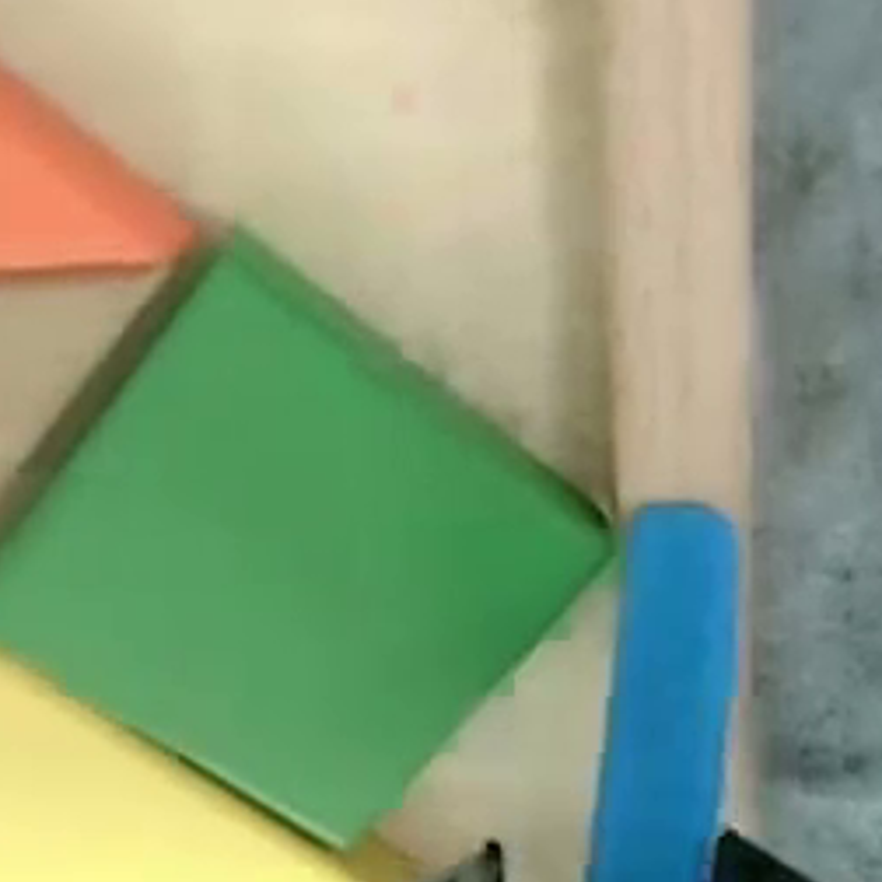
I'd like the distance from the camera to the tray. Use a full sentence.
The tray sits 4.2 in from the camera.
Let me know whether the green square exceeds 2.2 in in width. True or false?
false
how far is it the green square located at (278,537) to the tray located at (673,204)
Use a full sentence.
In the real scene, the green square and the tray are separated by 1.4 in, point to point.
Find the depth of the green square. Use a full sentence.
Measured from the camera, the green square is 4.5 in away.
